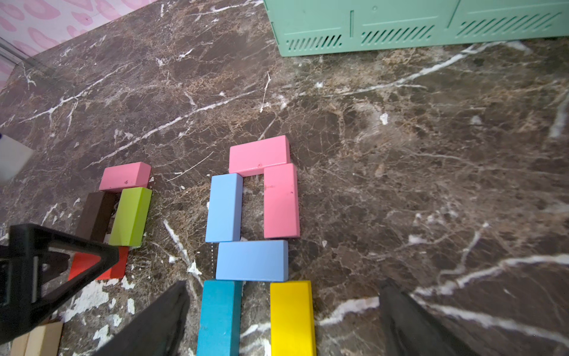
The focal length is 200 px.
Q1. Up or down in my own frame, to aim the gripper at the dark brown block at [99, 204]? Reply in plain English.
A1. Go down.

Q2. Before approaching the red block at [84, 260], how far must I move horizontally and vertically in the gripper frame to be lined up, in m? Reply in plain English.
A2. To center the red block at [84, 260] on the tool axis, the gripper moves 0.218m left and 0.083m down.

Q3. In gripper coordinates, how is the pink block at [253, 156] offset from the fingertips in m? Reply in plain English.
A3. It's 0.030m left, 0.018m up and 0.122m forward.

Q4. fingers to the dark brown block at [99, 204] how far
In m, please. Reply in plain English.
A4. That's about 0.264m.

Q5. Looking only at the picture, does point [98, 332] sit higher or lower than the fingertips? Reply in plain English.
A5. Point [98, 332] is lower in the picture.

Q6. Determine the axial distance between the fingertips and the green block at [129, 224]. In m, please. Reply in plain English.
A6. I'd say 0.109m.

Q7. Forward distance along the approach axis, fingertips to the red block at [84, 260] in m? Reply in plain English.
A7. The red block at [84, 260]: 0.093m.

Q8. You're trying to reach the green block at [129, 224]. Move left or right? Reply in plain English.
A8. Left, judging by the image.

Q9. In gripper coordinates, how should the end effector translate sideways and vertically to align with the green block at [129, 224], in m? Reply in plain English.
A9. It's 0.168m left and 0.050m down in the gripper's frame.

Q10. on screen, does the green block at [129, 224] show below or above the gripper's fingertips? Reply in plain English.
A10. In the frame, the green block at [129, 224] is above the gripper's fingertips.

